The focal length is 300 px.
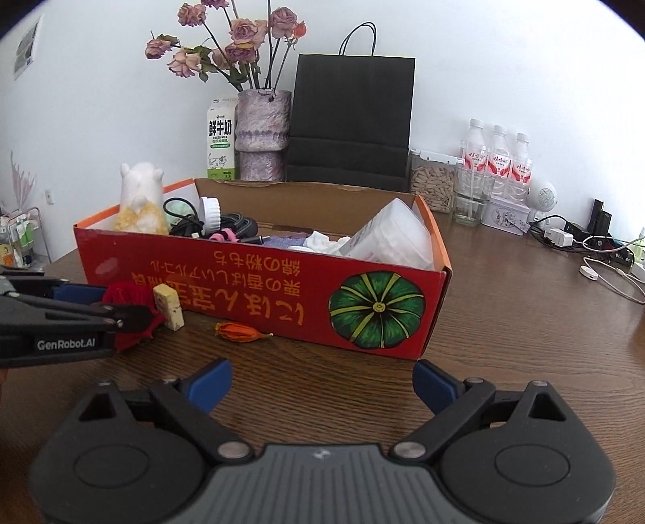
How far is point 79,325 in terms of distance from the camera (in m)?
0.105

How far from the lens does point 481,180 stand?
0.505 m

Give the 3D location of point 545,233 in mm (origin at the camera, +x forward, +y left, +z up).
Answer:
(531, -500, 130)

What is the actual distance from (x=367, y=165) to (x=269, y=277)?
1.576 feet

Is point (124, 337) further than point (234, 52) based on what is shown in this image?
No

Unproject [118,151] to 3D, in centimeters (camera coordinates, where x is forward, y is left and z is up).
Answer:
(80.7, 73.6, 50.1)

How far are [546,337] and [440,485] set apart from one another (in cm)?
26.8

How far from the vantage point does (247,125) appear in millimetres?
581

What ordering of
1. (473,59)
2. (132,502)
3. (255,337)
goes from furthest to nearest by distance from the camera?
(473,59), (255,337), (132,502)

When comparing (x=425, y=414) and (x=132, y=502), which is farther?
(x=425, y=414)

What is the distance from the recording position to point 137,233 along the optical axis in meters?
0.192

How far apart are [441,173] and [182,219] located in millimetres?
502

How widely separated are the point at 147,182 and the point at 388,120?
1.538 feet

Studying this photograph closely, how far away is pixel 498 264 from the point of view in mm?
372

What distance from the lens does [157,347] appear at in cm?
19.4

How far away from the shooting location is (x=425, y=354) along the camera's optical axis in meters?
0.207

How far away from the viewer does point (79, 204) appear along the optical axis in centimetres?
96.4

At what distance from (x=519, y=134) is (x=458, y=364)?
64.4cm

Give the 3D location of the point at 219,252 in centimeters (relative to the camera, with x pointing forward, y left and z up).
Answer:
(18.5, 6.7, 2.5)

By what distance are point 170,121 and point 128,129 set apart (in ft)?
0.679

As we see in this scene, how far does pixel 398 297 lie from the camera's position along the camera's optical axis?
177 millimetres

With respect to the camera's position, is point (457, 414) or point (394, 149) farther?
point (394, 149)

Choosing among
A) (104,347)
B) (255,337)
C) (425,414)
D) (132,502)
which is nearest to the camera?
(132,502)
